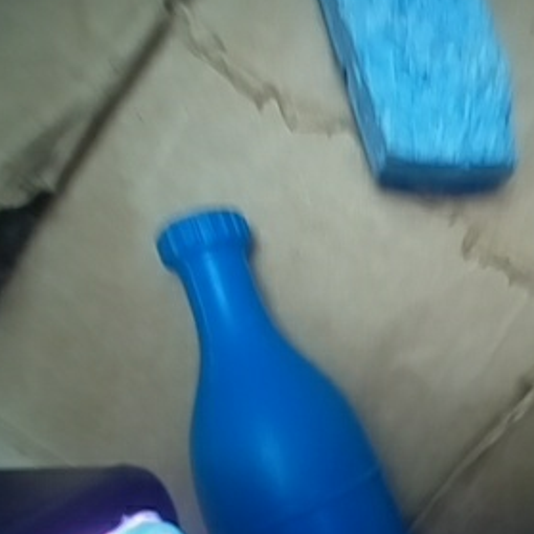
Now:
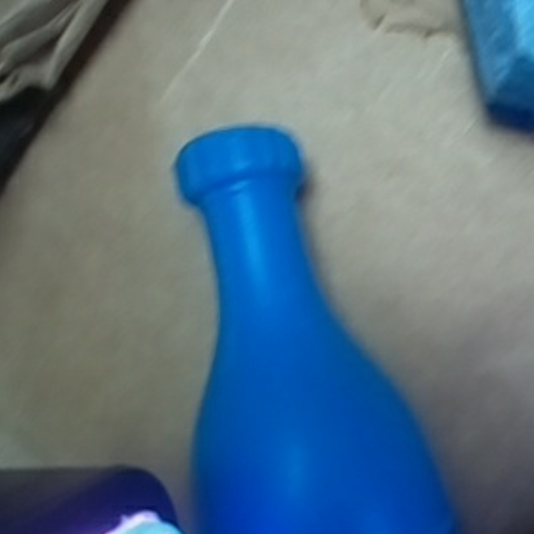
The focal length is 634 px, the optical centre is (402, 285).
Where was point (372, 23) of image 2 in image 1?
[289, 127]
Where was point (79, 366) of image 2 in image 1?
[90, 398]
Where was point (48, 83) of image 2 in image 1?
[53, 187]
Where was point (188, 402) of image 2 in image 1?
[178, 416]
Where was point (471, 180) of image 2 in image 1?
[372, 232]
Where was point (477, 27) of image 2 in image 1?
[363, 130]
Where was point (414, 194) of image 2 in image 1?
[332, 245]
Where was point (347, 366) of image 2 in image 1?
[295, 370]
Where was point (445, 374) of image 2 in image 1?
[367, 373]
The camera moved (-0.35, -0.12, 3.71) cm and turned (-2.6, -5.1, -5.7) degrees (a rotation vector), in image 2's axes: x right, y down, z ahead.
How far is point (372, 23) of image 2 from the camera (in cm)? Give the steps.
Match in image 1: (289, 127)
Lens distortion: small
Corrected for the turn = (289, 127) rotated by (2.6, 5.1, 5.7) degrees = (363, 90)
Shift in y = 90 - 23 = 67 px
Pixels from centre = 90 - 285 = -195 px
Depth = (focal length * move down - pixels from centre * move ahead) / shift = (634 * (-0.12) - (-195) * 3.71) / 67 = (-76.08 - (-723.45)) / 67 = 647.37 / 67 = 9.7 cm
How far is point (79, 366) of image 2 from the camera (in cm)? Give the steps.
Match in image 1: (90, 398)
Lens distortion: too large to triangulate
Depth ≈ 10.1 cm
